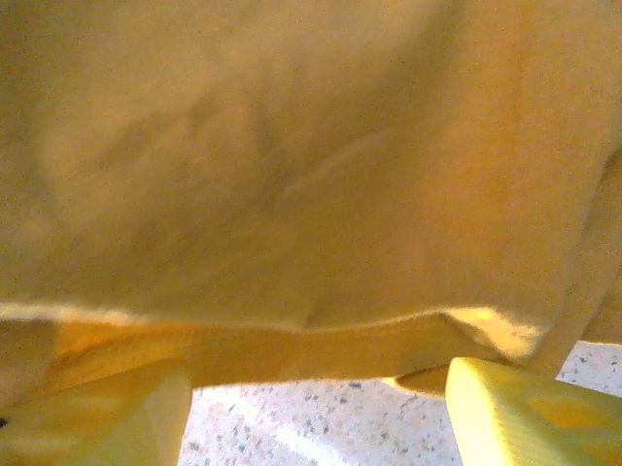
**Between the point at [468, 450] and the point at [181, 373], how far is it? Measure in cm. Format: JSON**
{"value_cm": 6.7}

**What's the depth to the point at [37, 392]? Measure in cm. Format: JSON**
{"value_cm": 7.5}

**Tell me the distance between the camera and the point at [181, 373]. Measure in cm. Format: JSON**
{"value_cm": 8.8}

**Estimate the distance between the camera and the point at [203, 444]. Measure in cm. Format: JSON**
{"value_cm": 18.5}

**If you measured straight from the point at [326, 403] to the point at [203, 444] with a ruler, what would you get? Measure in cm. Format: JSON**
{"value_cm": 6.5}

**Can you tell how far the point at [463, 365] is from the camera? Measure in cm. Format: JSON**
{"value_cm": 8.4}

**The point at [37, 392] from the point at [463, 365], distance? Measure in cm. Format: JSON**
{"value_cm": 8.9}

